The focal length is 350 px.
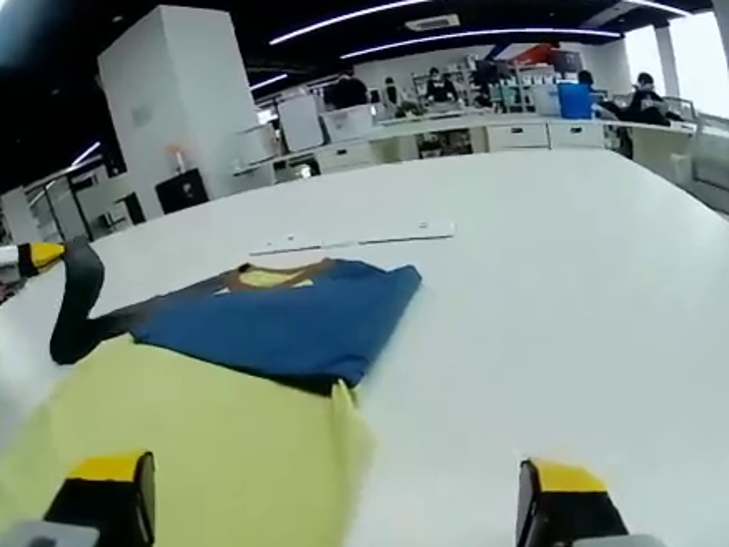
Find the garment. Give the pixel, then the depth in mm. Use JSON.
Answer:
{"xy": [197, 453], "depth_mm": 178}

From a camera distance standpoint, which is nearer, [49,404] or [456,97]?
[49,404]

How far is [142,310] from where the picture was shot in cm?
40.4

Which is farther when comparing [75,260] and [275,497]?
[75,260]

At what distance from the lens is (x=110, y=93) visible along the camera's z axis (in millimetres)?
2329

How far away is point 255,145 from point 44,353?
2376 millimetres

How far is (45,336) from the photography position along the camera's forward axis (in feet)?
1.36

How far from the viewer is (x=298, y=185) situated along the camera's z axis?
3.269 ft

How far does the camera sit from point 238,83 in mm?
2835

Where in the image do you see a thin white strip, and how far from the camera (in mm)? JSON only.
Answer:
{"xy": [355, 235], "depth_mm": 479}

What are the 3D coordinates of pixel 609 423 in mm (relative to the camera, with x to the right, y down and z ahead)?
(134, 76, 142)

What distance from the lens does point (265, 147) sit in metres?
2.45

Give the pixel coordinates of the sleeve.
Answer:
(75, 311)

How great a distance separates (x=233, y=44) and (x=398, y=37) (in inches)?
147.56

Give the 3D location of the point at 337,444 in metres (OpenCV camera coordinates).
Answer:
(-0.013, 0.092, 0.173)

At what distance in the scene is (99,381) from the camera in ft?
0.86

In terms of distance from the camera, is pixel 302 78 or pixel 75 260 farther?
pixel 302 78

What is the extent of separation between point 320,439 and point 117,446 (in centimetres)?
15.6

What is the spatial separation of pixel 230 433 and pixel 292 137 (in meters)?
2.44

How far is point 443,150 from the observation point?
445.0cm
